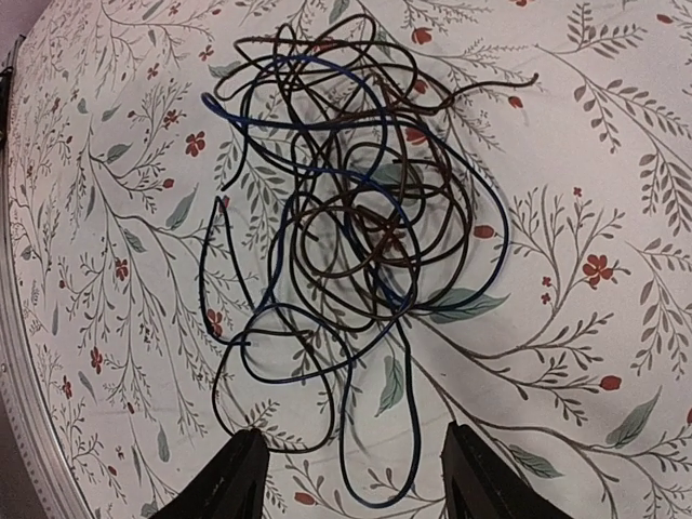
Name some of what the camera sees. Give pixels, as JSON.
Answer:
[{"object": "cables", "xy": [356, 231]}]

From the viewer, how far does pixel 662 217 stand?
0.383 ft

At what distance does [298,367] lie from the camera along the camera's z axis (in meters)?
0.164

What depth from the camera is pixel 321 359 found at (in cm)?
16.1

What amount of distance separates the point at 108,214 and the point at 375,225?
194 mm

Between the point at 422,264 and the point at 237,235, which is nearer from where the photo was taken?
the point at 422,264

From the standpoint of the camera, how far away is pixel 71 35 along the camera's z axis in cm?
30.4

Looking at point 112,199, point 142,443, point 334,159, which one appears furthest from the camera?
point 112,199

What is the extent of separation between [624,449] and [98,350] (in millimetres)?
314

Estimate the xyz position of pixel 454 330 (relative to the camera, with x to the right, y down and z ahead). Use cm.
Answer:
(4.3, 3.0, 14.3)

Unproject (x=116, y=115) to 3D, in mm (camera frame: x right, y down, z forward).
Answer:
(-181, -111, 235)

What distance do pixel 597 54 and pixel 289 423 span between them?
0.232 meters

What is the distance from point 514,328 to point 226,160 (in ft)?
0.539

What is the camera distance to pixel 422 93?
0.515ft

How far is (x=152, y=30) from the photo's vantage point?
9.27 inches

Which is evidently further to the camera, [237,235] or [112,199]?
[112,199]

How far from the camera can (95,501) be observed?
0.704 ft

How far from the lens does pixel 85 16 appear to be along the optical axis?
29.9cm
